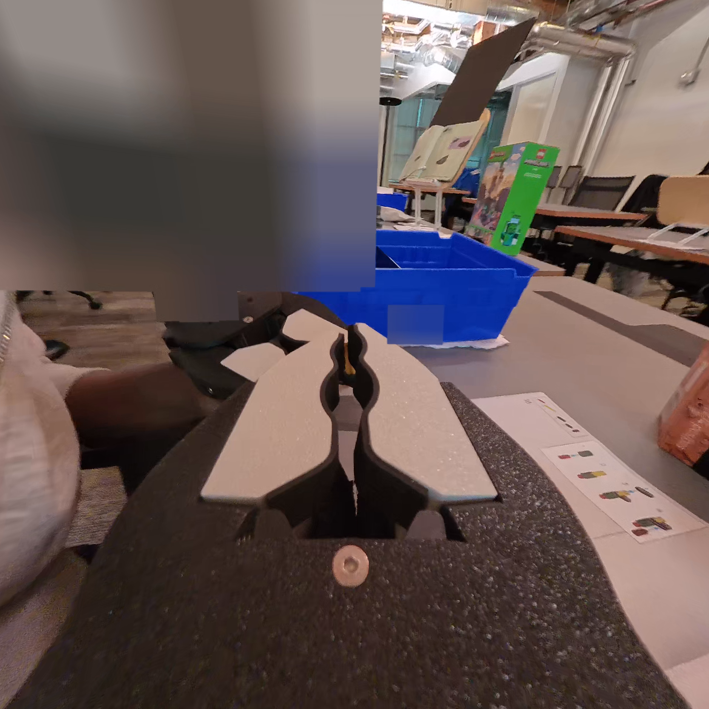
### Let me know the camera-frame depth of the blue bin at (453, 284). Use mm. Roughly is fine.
352 mm

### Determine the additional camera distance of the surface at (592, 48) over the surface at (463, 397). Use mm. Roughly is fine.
3858 mm

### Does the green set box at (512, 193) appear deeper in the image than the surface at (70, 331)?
no

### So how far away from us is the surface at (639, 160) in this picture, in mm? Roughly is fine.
4105 mm

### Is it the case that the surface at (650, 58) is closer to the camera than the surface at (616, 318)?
no

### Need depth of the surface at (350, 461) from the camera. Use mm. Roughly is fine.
233 mm

